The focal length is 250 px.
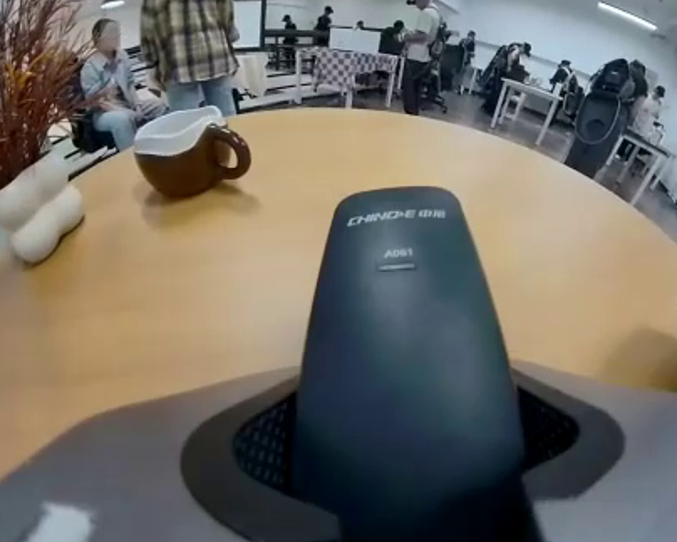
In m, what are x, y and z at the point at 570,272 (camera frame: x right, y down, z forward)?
(0.202, 0.007, 0.165)

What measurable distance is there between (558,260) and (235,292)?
0.268 metres

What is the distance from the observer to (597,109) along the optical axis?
3.588 ft

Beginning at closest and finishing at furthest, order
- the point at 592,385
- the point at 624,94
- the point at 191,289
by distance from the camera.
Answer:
the point at 592,385
the point at 191,289
the point at 624,94

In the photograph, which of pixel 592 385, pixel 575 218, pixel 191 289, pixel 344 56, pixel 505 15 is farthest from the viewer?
pixel 505 15

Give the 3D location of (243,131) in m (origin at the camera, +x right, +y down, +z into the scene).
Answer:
(-0.158, -0.211, 0.369)

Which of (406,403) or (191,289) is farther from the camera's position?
(191,289)

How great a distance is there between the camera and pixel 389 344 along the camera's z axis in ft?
0.241

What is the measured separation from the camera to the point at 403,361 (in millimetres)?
70

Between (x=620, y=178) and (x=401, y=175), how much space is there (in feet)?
13.771

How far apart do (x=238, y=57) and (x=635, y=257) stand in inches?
92.46

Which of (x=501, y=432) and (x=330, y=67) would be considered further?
(x=330, y=67)

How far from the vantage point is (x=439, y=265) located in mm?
82

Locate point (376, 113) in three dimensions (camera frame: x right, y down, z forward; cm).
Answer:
(6.3, -31.8, 45.2)

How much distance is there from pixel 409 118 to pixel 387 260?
0.480m

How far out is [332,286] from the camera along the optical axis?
3.73 inches

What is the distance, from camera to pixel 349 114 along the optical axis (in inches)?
17.10

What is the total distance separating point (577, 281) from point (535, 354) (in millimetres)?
100

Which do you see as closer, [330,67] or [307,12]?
[330,67]

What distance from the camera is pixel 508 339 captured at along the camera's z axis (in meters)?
0.135

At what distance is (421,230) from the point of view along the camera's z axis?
91mm

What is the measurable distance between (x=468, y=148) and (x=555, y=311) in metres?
0.315

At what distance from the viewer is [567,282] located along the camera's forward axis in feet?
0.520
